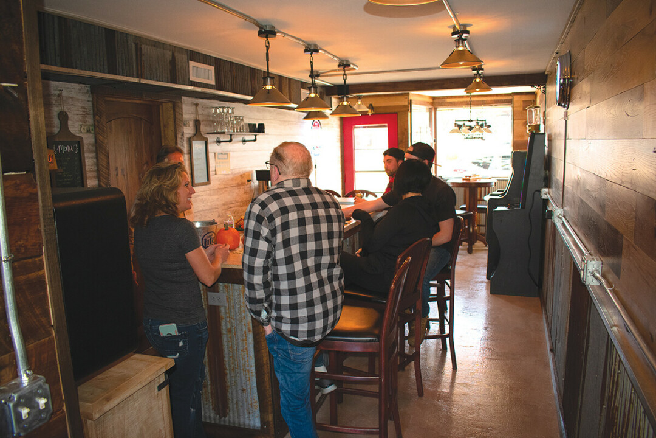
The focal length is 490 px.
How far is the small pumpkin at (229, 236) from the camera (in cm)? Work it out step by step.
Edge pixels: (229, 226), (229, 250)
Physical span ≈ 13.8 cm
Span in the image = 250 − 226 = 24 px
Distance = focal length × physical span ÷ span in the image = 490 × 13.8 ÷ 24 = 281.8 cm
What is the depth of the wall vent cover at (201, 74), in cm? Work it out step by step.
Edge pixels: (189, 70), (214, 75)
Physical span ≈ 24.9 cm
Span in the image = √((214 − 189)² + (75 − 70)²) = 25 px
Distance = focal length × physical span ÷ span in the image = 490 × 24.9 ÷ 25 = 488.0 cm
